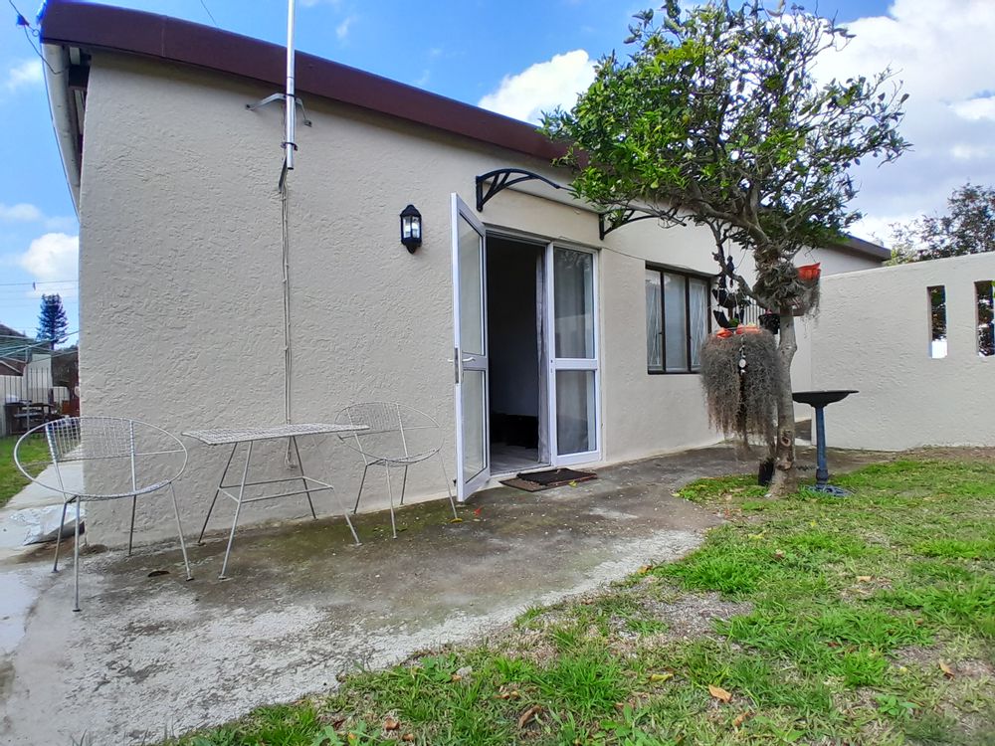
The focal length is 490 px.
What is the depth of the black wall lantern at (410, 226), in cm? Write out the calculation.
Opposite edges: (410, 204), (410, 253)
Physical size ≈ 37.9 cm
Size in pixels = 253 - 204 = 49 px
Depth = focal length * physical size / size in pixels = 490 * 37.9 / 49 = 379.0 cm
